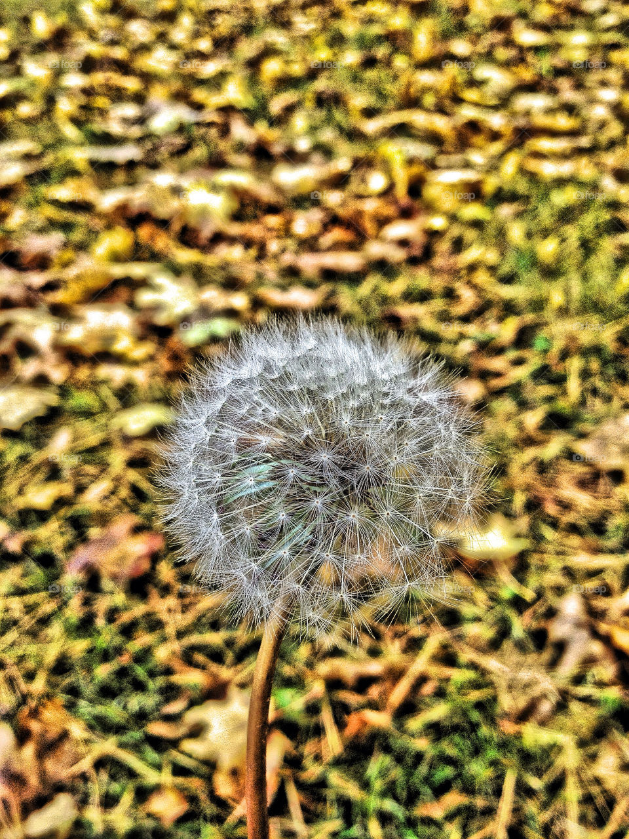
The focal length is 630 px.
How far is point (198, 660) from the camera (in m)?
0.36
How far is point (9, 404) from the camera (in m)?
0.40
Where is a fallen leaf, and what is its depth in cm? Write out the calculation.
Position in the image: (117, 551)
Opposite edges: (66, 565), (162, 538)
Size in the image = √((162 - 66)² + (565 - 538)²) = 100 px
True size ≈ 6.0 cm
Depth = focal length × true size / size in the image = 630 × 6.0 / 100 = 37.8 cm
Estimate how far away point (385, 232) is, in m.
0.40
